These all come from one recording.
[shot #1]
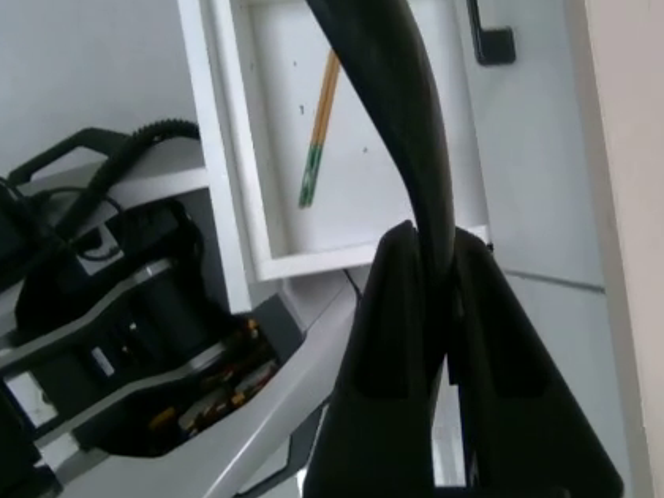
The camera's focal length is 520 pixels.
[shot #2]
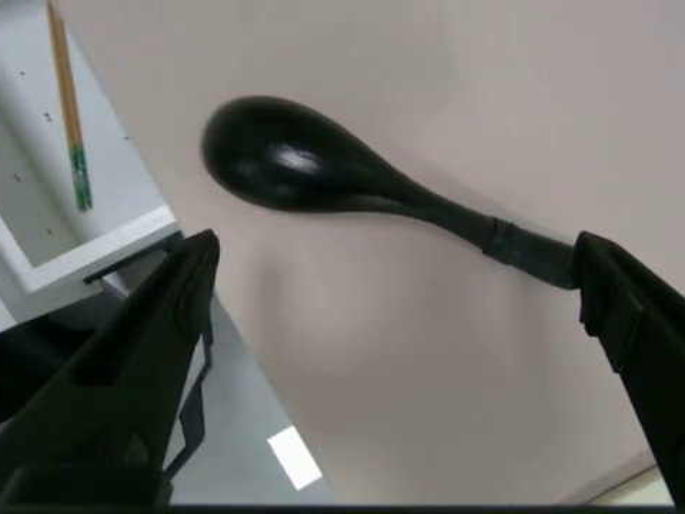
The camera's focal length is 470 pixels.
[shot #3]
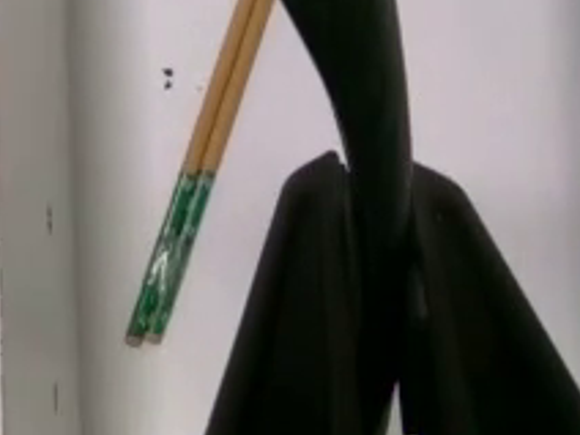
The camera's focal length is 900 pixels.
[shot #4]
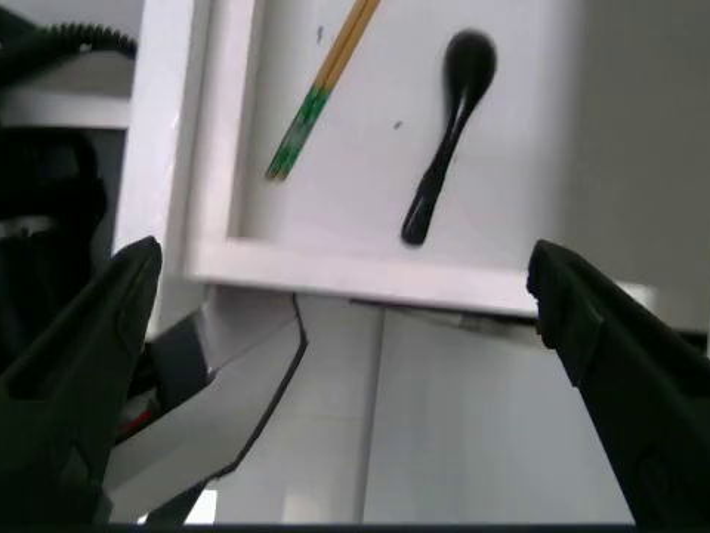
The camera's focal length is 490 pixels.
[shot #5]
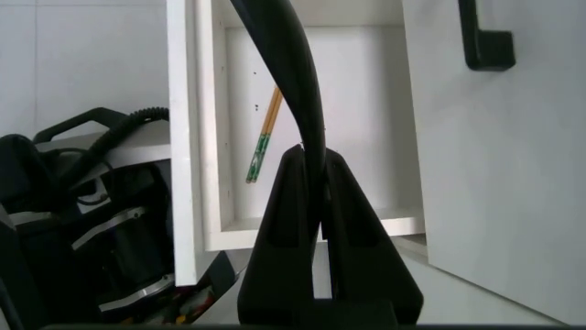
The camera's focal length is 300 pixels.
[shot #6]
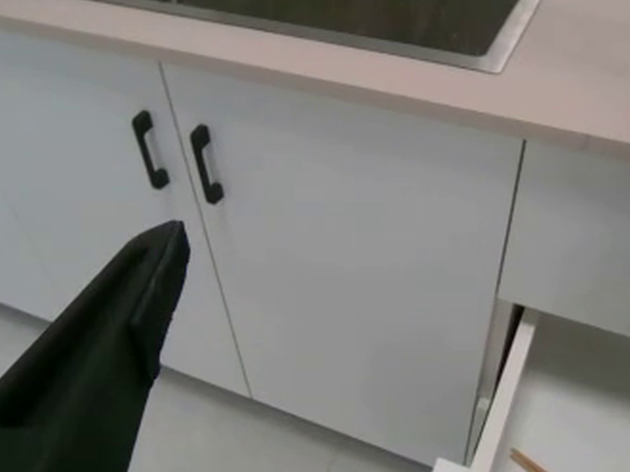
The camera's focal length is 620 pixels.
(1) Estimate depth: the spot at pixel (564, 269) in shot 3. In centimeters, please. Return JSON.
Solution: {"estimate_cm": 37.1}
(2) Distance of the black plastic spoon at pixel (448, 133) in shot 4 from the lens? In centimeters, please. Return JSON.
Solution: {"estimate_cm": 35.2}
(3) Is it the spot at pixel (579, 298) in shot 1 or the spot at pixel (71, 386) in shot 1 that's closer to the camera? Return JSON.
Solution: {"estimate": "spot at pixel (579, 298) in shot 1"}
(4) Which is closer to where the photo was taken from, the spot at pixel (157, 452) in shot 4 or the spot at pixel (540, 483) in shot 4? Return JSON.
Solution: {"estimate": "spot at pixel (540, 483) in shot 4"}
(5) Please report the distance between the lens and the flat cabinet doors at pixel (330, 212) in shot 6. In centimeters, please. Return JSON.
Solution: {"estimate_cm": 69.0}
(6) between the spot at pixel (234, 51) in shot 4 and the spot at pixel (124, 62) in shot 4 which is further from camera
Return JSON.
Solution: {"estimate": "spot at pixel (124, 62) in shot 4"}
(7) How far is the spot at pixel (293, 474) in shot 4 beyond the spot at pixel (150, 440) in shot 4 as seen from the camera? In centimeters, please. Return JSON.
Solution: {"estimate_cm": 24.5}
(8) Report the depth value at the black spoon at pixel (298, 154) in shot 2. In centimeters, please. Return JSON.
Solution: {"estimate_cm": 15.5}
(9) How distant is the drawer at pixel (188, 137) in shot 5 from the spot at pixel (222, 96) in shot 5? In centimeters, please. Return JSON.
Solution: {"estimate_cm": 11.1}
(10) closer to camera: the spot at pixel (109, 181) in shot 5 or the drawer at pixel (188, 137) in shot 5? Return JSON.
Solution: {"estimate": "drawer at pixel (188, 137) in shot 5"}
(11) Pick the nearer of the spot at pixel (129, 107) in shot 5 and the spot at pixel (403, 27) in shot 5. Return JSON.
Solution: {"estimate": "spot at pixel (403, 27) in shot 5"}
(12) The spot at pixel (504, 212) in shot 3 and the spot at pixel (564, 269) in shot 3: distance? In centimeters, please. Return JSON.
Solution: {"estimate_cm": 3.5}
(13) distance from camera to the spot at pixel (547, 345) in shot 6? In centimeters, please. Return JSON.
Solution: {"estimate_cm": 79.7}
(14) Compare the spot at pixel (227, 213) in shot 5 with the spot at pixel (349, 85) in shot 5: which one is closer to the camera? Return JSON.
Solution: {"estimate": "spot at pixel (227, 213) in shot 5"}
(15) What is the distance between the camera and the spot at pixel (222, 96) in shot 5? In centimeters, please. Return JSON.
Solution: {"estimate_cm": 36.6}
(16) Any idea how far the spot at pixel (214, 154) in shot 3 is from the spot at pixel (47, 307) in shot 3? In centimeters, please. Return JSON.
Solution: {"estimate_cm": 10.7}
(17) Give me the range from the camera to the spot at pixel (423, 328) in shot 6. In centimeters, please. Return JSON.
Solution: {"estimate_cm": 74.2}
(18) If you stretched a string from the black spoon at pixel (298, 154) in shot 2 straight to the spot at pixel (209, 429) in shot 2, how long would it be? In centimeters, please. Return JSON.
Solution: {"estimate_cm": 88.0}
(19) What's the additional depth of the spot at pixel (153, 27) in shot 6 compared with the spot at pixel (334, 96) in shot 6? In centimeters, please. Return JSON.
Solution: {"estimate_cm": 10.0}
